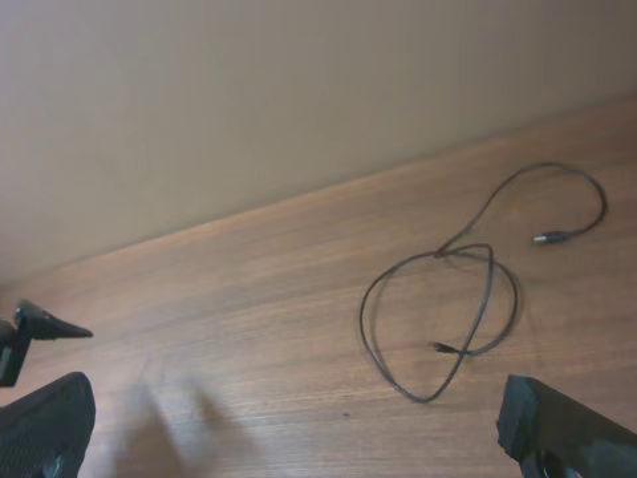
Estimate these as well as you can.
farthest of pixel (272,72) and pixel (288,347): Pixel (272,72).
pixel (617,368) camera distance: 14.3 in.
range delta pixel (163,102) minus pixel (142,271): -4.2 in.
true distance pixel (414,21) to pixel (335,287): 14.0 in.
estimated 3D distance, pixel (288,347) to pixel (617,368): 12.6 in.
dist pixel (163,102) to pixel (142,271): 11.6 in.
